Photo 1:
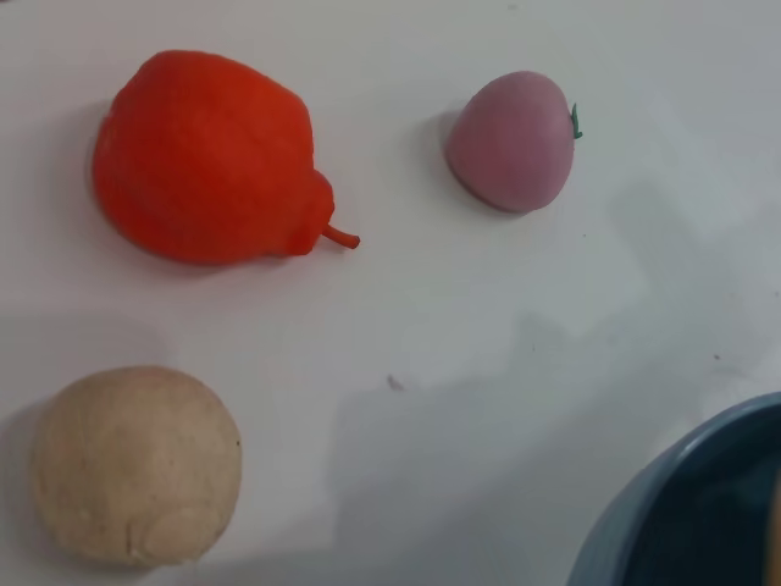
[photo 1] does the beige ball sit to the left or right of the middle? left
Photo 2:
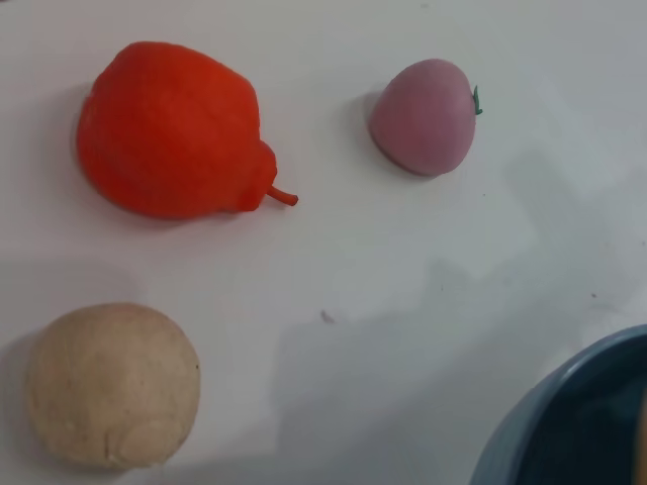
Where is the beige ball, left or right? left
